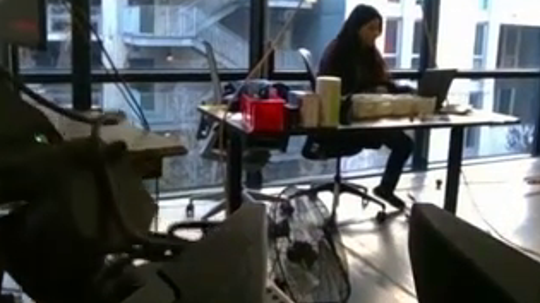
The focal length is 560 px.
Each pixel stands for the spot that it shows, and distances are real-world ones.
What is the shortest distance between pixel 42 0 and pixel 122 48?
248.3 centimetres

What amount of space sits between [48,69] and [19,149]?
2.777m

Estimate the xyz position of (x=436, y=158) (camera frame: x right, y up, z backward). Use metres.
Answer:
(1.302, -0.051, -4.307)

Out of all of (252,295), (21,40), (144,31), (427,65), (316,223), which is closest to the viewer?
(252,295)

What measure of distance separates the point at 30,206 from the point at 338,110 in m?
2.076

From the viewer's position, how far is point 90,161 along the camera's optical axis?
1.197 feet

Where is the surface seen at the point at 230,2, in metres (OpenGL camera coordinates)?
(-0.245, 0.939, -3.477)

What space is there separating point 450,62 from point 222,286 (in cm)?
434.9

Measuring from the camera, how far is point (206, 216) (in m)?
3.219

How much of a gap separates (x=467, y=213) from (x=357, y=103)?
141.7cm

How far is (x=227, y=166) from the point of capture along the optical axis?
269.6cm

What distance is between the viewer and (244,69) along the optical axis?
11.771ft

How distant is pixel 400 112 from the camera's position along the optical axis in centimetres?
266.5

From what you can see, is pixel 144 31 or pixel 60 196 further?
pixel 144 31

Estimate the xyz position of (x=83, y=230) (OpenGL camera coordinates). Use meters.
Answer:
(-0.120, -0.050, -0.366)

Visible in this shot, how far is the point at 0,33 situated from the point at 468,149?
13.058ft

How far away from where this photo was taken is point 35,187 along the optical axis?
0.376 metres

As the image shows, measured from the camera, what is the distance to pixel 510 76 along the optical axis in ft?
14.328

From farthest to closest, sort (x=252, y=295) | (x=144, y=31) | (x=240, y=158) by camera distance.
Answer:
1. (x=144, y=31)
2. (x=240, y=158)
3. (x=252, y=295)

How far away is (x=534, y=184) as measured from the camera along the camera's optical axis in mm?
4083

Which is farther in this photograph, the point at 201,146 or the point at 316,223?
the point at 201,146

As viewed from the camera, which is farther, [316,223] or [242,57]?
[242,57]

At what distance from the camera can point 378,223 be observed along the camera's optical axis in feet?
11.093
